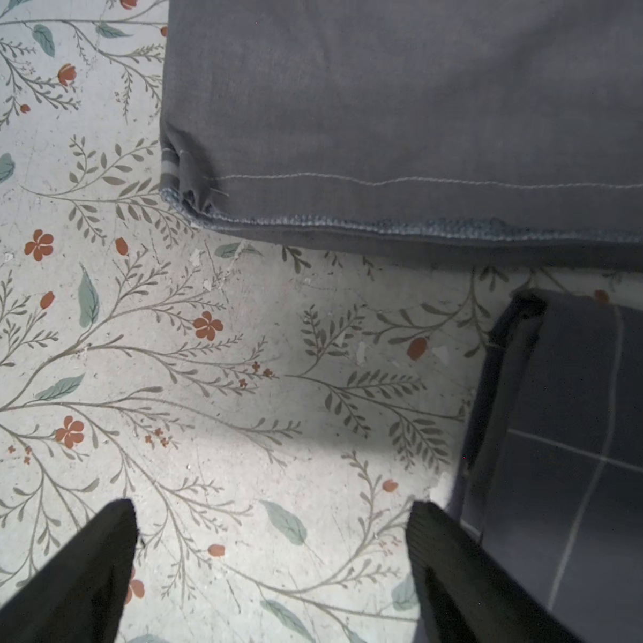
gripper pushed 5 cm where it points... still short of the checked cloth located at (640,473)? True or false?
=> false
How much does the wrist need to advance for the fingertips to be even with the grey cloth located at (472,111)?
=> 0.116 m
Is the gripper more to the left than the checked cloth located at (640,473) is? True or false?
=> true
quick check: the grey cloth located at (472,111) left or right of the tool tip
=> right
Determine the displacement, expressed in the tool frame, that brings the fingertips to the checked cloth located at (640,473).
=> right by 0.134 m / down by 0.020 m / forward by 0.034 m
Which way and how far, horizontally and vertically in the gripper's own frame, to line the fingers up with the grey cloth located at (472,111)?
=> right by 0.084 m / up by 0.092 m
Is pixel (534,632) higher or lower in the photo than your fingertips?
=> lower
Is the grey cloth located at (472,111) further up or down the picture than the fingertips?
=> up
